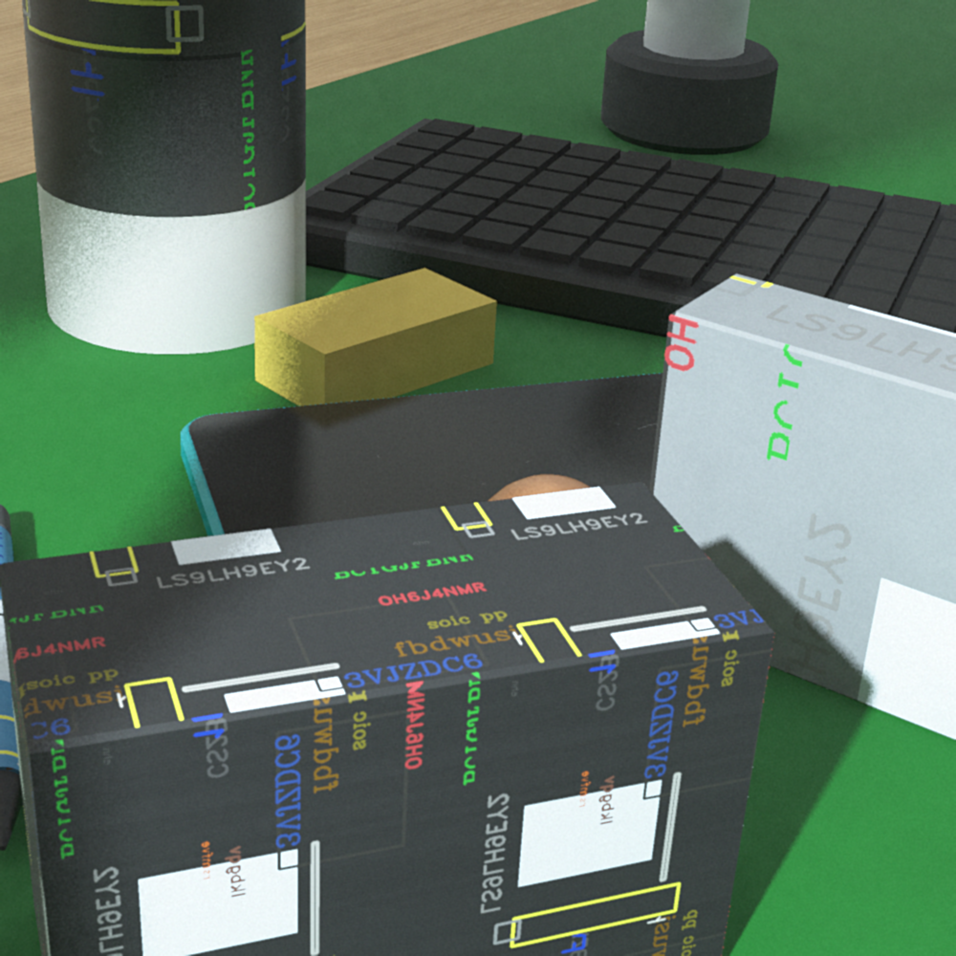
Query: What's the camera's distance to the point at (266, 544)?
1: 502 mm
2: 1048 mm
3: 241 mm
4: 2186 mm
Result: 3
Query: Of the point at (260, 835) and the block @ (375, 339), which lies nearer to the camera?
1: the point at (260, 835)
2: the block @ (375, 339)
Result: 1
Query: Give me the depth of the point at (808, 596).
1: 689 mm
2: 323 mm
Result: 2
